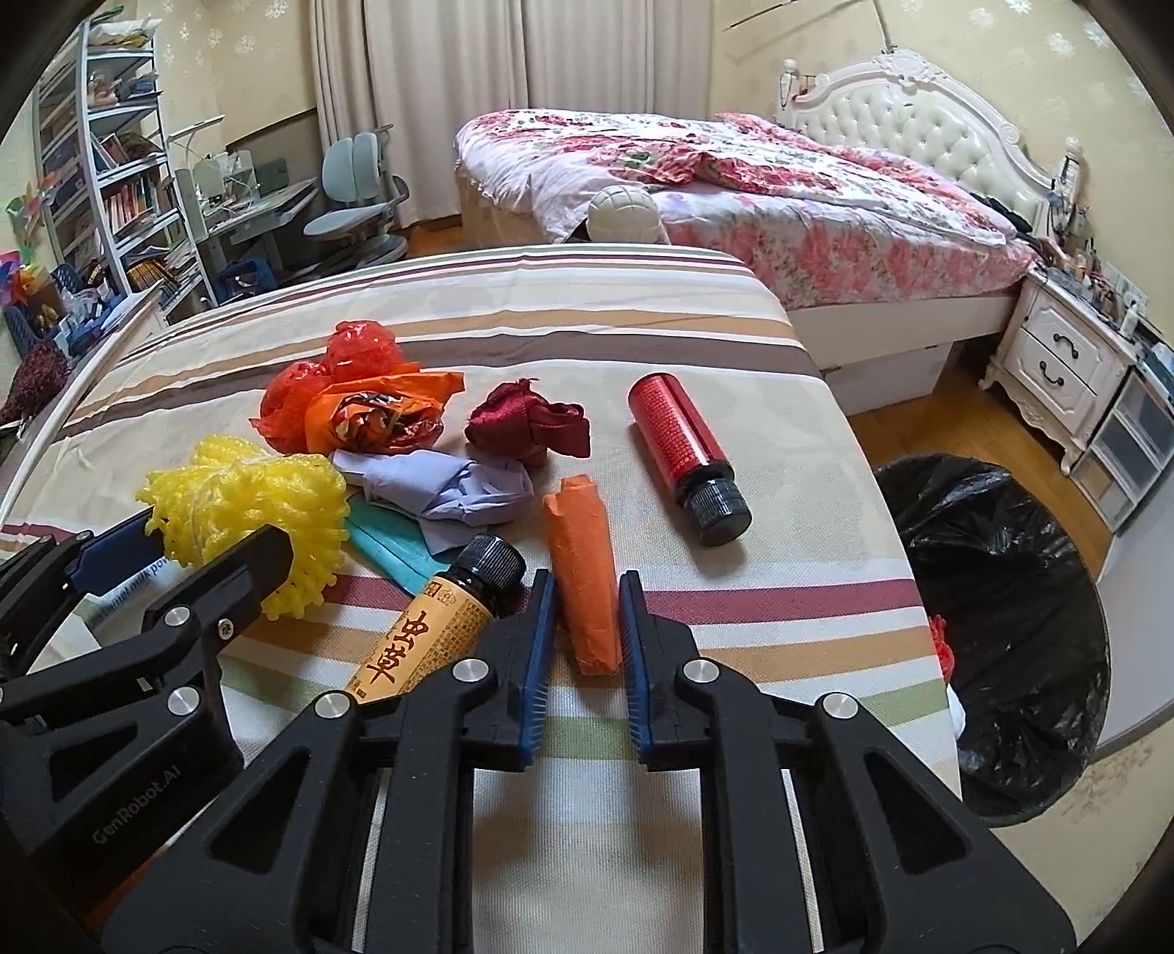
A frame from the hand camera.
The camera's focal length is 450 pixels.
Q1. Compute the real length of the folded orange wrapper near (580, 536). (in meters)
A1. 0.05 meters

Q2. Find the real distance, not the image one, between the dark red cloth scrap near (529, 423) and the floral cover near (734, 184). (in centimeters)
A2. 67 centimeters

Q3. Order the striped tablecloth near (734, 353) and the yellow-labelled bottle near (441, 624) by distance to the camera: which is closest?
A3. The yellow-labelled bottle

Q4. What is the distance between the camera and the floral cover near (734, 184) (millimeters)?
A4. 580 millimeters

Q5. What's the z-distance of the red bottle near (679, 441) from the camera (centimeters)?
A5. 15 centimeters

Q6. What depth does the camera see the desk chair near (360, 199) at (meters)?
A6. 1.86 meters

